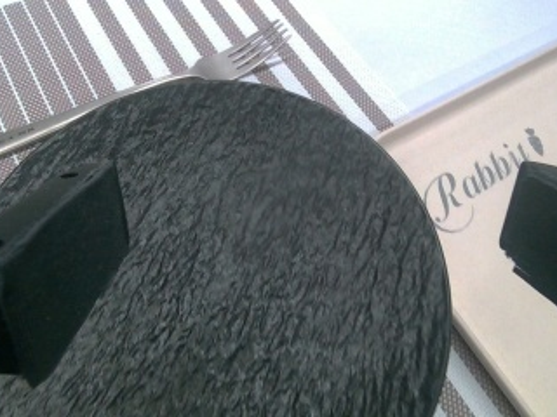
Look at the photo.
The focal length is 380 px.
As for the black plate seen at (253, 261) and the spot at (375, 122), the farther away is the spot at (375, 122).
The 3D distance between the black plate seen at (253, 261) and the spot at (79, 101) comes to 14.1 cm.
The camera's distance to the spot at (434, 364) comes out to 15.3 cm.
The spot at (115, 157) has a depth from the camera of 18.6 cm.
